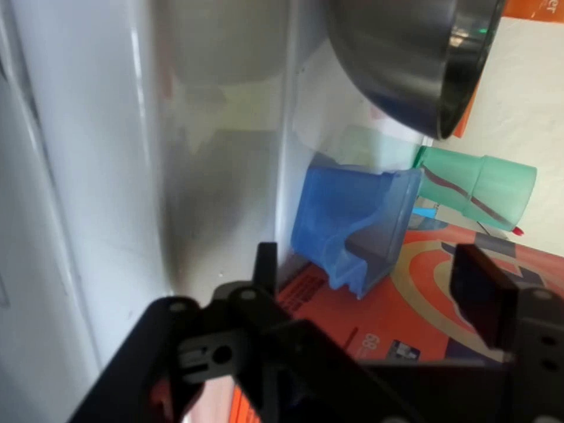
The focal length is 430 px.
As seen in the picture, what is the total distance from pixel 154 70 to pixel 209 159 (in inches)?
1.53

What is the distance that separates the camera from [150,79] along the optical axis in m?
0.10

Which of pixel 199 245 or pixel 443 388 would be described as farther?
pixel 199 245

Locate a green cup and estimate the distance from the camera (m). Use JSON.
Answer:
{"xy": [482, 182], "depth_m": 0.550}

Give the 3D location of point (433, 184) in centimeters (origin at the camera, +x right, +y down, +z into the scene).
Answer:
(20.7, -3.6, 58.8)

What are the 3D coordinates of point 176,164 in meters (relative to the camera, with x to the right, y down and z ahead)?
(-0.030, -0.013, 0.123)

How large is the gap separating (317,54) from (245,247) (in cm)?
9.1

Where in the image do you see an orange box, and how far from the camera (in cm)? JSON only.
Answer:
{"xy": [332, 312], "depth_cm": 20.8}

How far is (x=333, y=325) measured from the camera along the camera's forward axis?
0.20m

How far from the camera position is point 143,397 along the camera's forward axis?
0.267 ft

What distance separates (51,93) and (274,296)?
3.08 inches

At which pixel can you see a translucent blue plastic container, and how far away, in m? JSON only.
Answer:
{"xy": [346, 218], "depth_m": 0.210}

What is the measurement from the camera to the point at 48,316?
133mm

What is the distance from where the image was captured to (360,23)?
0.14 meters

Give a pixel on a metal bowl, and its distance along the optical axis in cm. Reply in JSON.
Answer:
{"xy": [402, 59], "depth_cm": 13.3}

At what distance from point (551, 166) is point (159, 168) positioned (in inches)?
30.58

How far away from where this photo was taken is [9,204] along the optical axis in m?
0.11

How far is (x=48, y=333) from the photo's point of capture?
0.444ft

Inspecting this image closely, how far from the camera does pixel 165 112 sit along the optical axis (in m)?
0.11

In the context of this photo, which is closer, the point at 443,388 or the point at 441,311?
the point at 443,388
